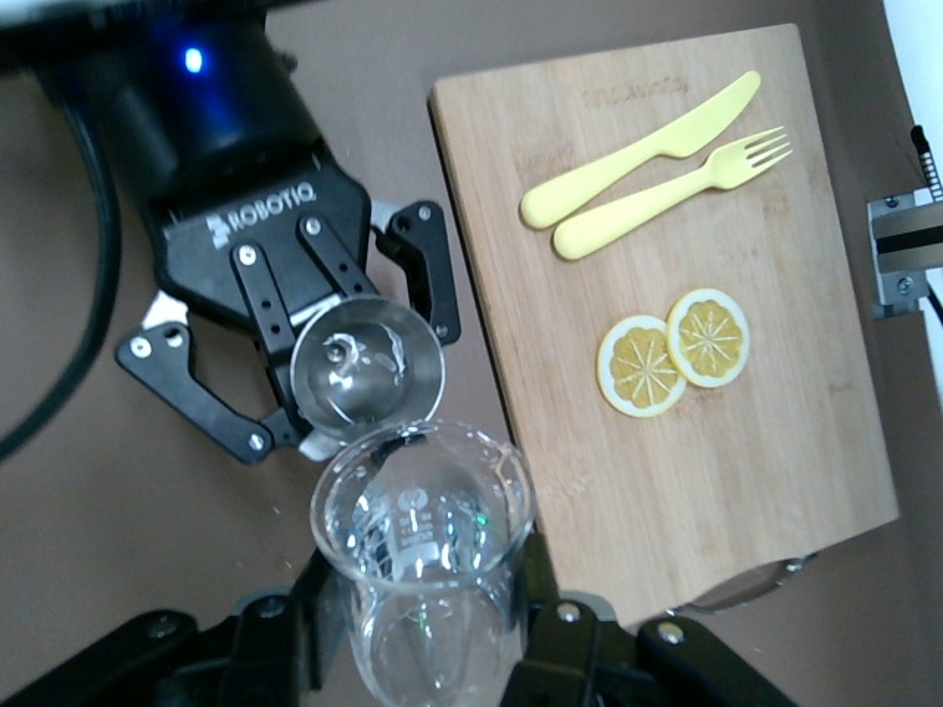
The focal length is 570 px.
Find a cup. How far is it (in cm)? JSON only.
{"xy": [423, 507], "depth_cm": 15.2}
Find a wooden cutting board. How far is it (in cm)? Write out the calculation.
Position in the image: (763, 470)
Endpoints: (611, 52), (723, 581)
Span in the image = √((723 - 611)² + (581 - 52)²) = 541 px
Actual span ≈ 32.2 cm
Distance from the camera = focal length × actual span / span in the image = 570 × 32.2 / 541 = 33.9 cm
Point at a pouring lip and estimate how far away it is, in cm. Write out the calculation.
Position in the image: (326, 541)
Endpoints: (311, 505), (535, 505)
Span in the image = 535 - 311 = 224 px
Actual span ≈ 5.6 cm
Distance from the camera = focal length × actual span / span in the image = 570 × 5.6 / 224 = 14.2 cm
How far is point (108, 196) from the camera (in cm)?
21.2
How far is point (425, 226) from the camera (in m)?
0.212
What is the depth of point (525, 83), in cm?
31.5
